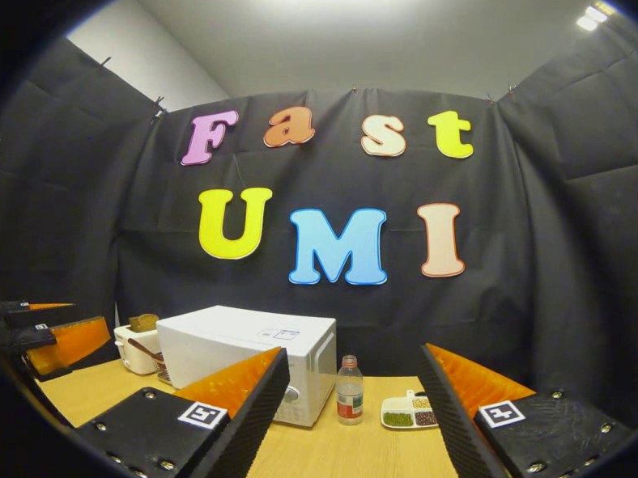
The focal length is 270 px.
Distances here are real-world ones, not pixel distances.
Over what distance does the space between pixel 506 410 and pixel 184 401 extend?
12.0cm

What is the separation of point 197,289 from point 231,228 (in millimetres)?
318

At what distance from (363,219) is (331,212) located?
0.118m

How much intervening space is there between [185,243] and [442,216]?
3.359 feet

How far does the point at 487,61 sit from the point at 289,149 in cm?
201.0

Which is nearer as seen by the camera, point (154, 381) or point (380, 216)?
point (154, 381)

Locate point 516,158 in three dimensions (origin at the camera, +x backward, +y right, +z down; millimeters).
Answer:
(-715, 710, -345)

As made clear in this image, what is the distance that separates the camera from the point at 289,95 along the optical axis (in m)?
1.060

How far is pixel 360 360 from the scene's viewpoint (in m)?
0.839

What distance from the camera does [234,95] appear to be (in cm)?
247.5

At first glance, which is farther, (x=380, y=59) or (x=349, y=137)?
(x=380, y=59)

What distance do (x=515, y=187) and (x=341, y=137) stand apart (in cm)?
69.9

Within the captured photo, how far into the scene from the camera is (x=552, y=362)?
45.0 centimetres

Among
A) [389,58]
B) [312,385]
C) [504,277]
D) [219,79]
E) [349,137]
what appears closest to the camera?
[312,385]

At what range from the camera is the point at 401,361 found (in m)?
0.802

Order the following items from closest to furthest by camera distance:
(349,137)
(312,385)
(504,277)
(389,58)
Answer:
(312,385)
(504,277)
(349,137)
(389,58)

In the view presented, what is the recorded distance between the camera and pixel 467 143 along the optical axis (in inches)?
33.33

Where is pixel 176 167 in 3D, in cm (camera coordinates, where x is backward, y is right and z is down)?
(-109.1, -69.7, -38.6)

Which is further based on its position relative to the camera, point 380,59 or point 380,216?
point 380,59

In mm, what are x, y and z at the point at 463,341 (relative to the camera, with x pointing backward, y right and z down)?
(-743, 493, 411)

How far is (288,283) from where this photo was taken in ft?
3.028

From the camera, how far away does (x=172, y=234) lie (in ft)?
3.383

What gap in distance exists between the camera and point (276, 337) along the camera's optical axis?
0.519m
